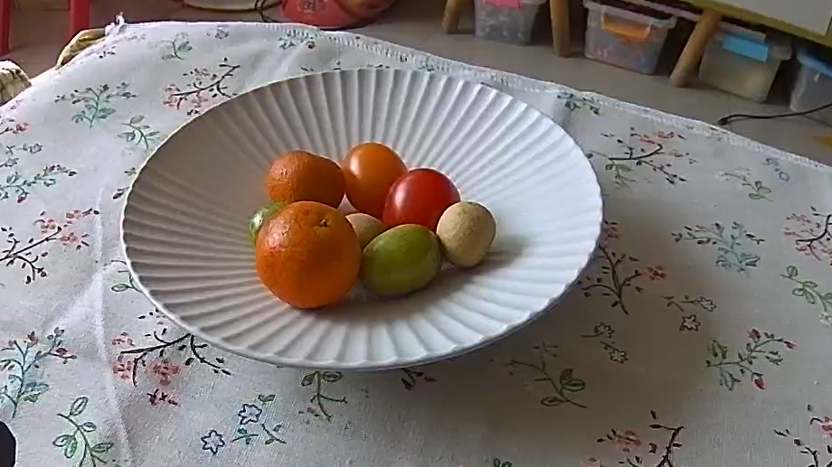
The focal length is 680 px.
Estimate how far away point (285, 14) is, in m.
1.25
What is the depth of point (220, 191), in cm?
30.1
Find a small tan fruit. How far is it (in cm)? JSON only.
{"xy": [467, 228], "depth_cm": 27.0}
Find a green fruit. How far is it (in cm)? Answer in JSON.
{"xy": [401, 260], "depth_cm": 26.3}
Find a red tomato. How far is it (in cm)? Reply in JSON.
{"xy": [421, 194], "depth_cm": 28.5}
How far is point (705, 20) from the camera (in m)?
1.05
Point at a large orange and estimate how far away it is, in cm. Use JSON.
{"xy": [306, 252], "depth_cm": 24.0}
